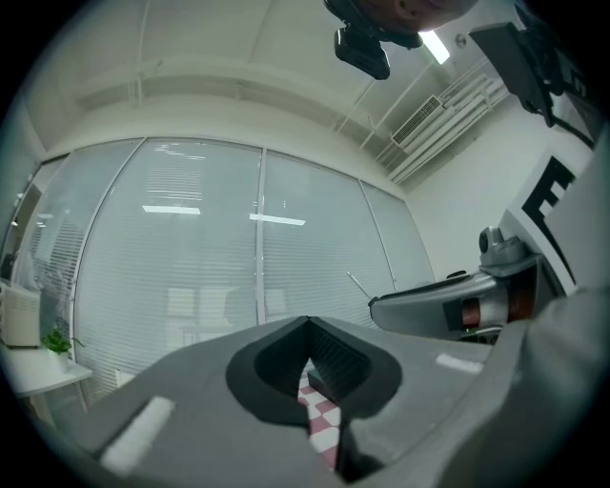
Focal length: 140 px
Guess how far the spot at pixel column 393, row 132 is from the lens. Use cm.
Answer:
177.2 centimetres.
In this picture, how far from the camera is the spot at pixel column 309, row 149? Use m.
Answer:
1.341 metres.
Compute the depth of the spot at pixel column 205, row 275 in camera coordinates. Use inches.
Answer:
22.0 inches.
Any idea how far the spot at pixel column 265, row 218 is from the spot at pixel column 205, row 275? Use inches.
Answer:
17.3 inches.
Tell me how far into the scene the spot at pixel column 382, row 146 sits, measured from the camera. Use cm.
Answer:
206.1 centimetres.
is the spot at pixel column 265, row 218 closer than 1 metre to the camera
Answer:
Yes.
